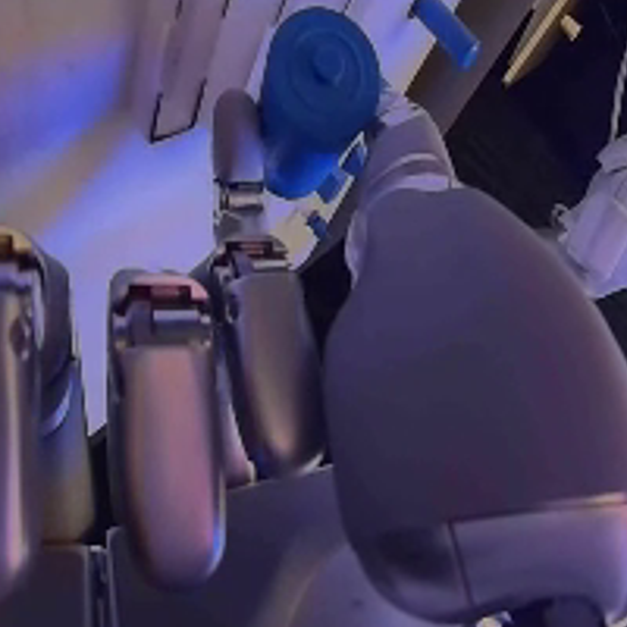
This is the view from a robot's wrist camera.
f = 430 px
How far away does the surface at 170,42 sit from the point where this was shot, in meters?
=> 0.101 m
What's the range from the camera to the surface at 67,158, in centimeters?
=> 11.6 cm
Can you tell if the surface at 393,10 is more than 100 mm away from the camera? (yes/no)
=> Yes
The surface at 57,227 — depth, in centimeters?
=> 13.5 cm
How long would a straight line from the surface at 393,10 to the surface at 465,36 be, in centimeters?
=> 4.2 cm
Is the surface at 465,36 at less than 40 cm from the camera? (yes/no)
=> Yes
